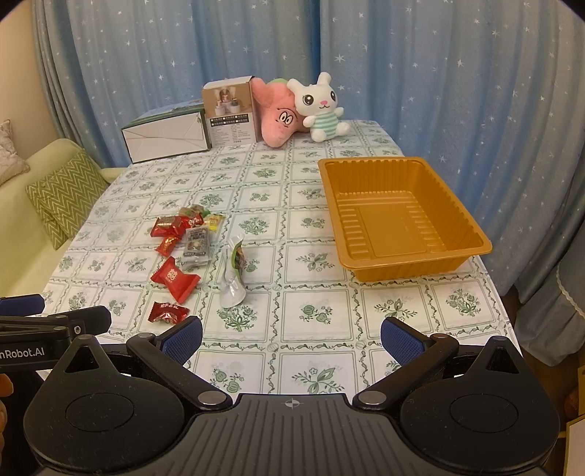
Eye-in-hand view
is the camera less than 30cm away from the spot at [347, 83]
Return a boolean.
false
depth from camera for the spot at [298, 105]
64.4cm
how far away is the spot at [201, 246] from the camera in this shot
41.2cm
